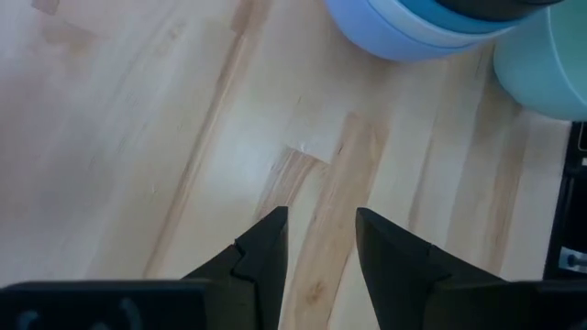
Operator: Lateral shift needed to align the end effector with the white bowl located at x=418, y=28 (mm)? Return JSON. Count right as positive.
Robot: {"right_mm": 61}
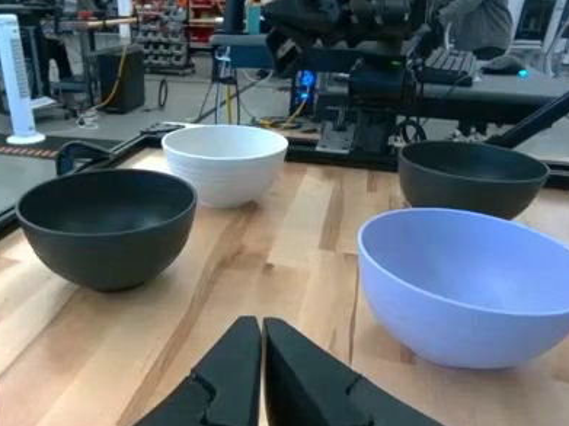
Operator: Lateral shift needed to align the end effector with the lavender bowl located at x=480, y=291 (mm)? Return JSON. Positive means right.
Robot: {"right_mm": 187}
